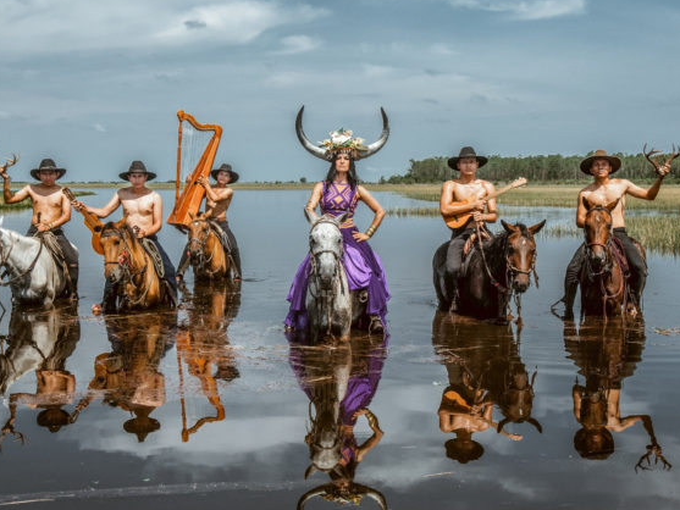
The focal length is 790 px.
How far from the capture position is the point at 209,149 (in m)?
17.9

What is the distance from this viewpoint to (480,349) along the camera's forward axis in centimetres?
1026

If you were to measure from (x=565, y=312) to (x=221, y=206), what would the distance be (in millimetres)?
8099

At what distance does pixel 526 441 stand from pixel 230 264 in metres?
11.3

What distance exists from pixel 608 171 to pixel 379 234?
21558 millimetres

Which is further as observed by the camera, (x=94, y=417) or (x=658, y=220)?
(x=658, y=220)

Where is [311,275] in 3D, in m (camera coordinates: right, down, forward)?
(-0.34, 0.24, 9.51)

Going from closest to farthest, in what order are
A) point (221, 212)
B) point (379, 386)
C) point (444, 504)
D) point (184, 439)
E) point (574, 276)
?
1. point (444, 504)
2. point (184, 439)
3. point (379, 386)
4. point (574, 276)
5. point (221, 212)

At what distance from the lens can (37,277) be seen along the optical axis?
12.9 meters

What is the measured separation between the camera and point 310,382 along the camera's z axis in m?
8.46

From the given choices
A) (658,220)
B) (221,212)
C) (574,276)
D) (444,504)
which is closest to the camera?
(444,504)

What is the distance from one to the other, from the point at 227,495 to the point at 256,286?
1184 cm

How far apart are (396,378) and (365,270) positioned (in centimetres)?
181

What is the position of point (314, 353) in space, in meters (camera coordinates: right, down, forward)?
(-0.32, 1.21, 9.76)

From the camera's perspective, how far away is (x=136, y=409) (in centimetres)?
755

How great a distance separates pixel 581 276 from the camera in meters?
11.9

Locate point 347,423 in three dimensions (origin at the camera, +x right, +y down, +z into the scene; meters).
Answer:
(0.07, 1.52, 7.11)

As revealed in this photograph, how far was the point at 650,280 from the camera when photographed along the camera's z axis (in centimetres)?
1786

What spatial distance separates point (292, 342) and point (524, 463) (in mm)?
4892

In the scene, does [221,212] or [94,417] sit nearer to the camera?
[94,417]

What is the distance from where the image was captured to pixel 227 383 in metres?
8.53

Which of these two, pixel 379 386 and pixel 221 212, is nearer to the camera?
pixel 379 386

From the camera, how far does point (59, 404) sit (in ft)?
25.1
